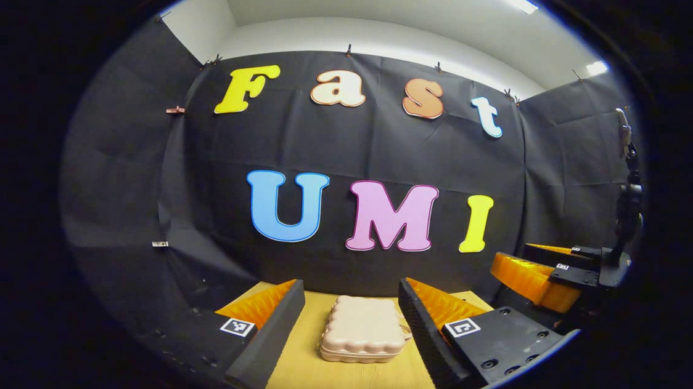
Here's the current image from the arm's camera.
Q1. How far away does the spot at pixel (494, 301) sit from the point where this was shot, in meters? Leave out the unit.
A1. 0.759

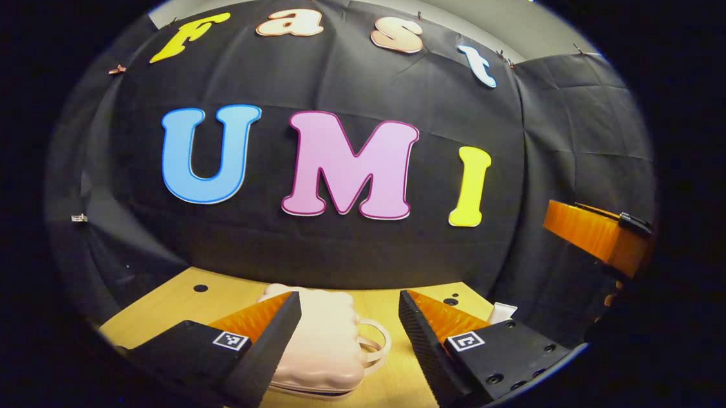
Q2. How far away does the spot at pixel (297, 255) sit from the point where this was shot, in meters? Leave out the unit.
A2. 0.578

